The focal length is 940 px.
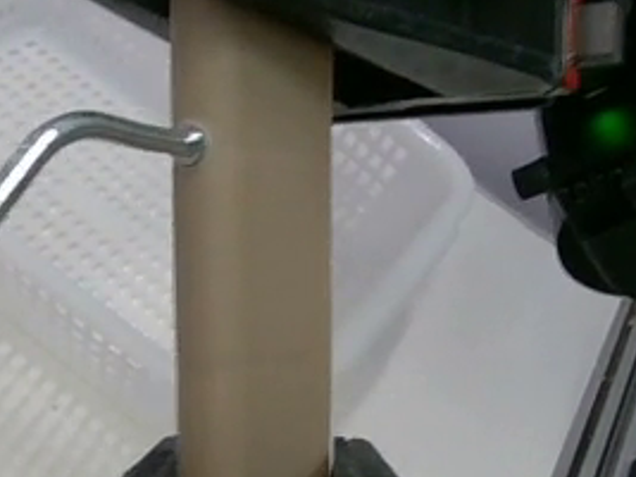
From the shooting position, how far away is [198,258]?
0.390ft

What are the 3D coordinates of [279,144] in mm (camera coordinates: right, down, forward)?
(-5, -12, 125)

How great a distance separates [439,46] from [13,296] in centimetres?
35.7

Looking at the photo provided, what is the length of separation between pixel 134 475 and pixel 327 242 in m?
0.042

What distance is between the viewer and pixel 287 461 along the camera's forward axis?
12.4 centimetres

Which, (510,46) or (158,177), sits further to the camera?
(158,177)

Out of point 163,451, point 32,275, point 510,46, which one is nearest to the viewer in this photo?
point 163,451

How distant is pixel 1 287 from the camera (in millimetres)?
457

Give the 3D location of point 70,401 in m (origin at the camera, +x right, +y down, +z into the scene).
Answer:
(-0.128, 0.084, 0.473)

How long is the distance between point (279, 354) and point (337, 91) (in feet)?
0.209

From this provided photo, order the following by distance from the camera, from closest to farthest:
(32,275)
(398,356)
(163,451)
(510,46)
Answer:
(163,451)
(510,46)
(32,275)
(398,356)

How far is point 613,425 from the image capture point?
62.8cm

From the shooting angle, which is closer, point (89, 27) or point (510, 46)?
point (510, 46)

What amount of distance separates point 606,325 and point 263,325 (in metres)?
0.620

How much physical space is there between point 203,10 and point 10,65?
0.535m

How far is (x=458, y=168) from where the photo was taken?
1.831 ft

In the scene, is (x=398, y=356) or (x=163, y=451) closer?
(x=163, y=451)

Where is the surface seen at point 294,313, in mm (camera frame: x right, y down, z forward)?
(-3, 10, 128)

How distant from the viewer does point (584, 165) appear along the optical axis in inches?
10.64

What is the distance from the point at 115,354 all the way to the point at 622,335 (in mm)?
425

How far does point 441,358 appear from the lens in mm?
603

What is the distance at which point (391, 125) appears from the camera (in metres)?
0.574

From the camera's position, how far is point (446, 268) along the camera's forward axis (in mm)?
664
